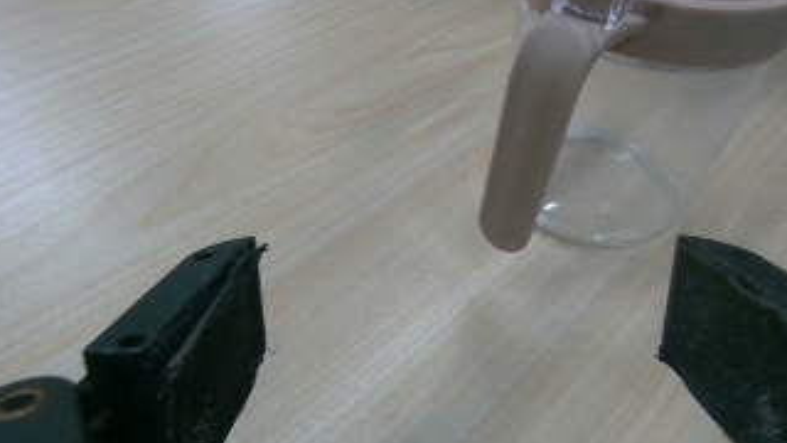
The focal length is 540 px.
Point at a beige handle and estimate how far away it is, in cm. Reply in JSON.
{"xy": [566, 43], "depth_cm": 12.4}
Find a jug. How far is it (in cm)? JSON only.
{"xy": [662, 11], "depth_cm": 12.9}
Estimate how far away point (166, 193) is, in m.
0.21
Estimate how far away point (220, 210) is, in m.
0.20
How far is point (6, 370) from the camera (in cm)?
15.6
